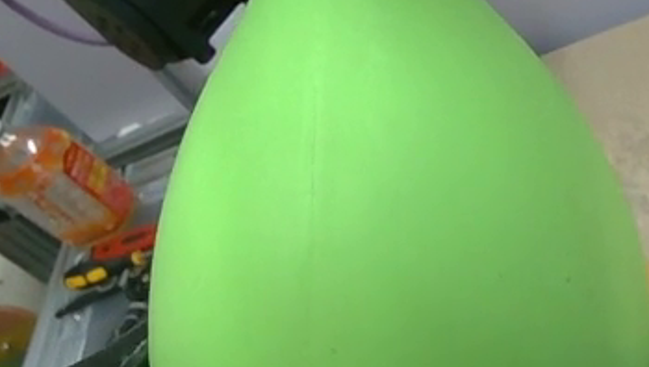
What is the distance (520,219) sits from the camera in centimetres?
8.3

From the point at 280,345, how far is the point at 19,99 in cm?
150.4

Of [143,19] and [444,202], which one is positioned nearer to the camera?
[444,202]

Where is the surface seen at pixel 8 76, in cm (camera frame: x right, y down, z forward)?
(-56.8, -19.6, 153.2)

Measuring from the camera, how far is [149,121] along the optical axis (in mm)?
1155

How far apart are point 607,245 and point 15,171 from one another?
926 mm

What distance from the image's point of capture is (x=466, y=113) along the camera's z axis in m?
0.084

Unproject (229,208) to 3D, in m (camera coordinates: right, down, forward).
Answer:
(-0.010, 0.003, 0.088)

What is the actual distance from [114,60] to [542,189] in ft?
3.368

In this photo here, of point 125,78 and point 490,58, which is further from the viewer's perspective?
point 125,78

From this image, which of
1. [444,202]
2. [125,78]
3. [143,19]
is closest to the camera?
[444,202]

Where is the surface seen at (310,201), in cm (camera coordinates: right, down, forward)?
(-0.1, 0.2, 8.3)

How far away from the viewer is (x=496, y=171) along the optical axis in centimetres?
8.3

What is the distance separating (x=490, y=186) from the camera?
0.272 feet

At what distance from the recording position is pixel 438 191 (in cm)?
8.2

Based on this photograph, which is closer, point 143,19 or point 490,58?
point 490,58

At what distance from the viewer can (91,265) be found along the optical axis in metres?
0.998

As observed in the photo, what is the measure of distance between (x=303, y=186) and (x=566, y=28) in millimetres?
803

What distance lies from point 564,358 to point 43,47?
1.072 meters

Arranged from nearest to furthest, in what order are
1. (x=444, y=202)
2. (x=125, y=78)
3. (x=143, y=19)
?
(x=444, y=202)
(x=143, y=19)
(x=125, y=78)

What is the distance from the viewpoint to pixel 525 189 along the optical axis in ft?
0.276

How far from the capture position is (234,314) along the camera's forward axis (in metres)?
0.088

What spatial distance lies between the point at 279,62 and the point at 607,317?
0.151 ft
